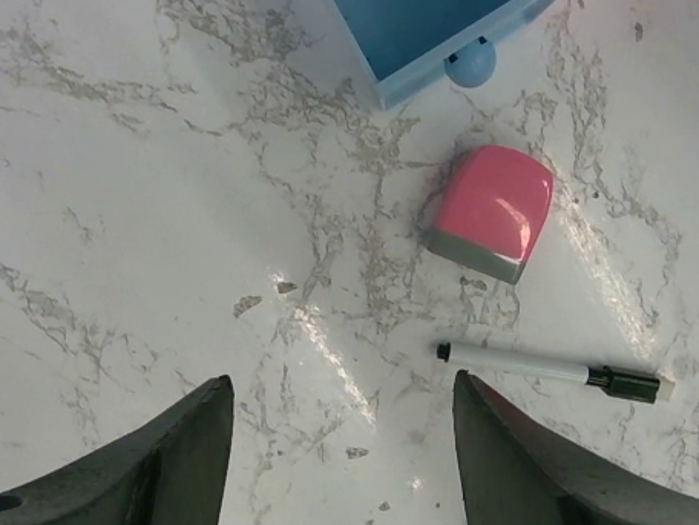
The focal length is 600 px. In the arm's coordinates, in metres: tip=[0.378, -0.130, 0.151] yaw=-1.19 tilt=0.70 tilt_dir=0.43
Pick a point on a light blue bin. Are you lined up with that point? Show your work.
Light blue bin: pixel (419, 3)
Going straight down, the gripper lands at: (357, 299)
Gap right in the picture ≈ 0.027 m
Gap up in the picture ≈ 0.128 m
Picture right, in the arm's axes = (cos(yaw), sin(yaw)) = (cos(-1.19), sin(-1.19)) = (0.372, -0.928)
Picture up, in the arm's axes = (-sin(yaw), cos(yaw)) = (0.928, 0.372)
Move = gap right × picture right + gap up × picture up = 0.027 × (0.372, -0.928) + 0.128 × (0.928, 0.372) = (0.129, 0.023) m
Goal = tip + move = (0.378, -0.130) + (0.129, 0.023) = (0.507, -0.107) m
Length of the move = √(0.129² + 0.023²) = 0.131 m
Lined up (within 0.02 m)? 0.131 ≥ 0.02, so no
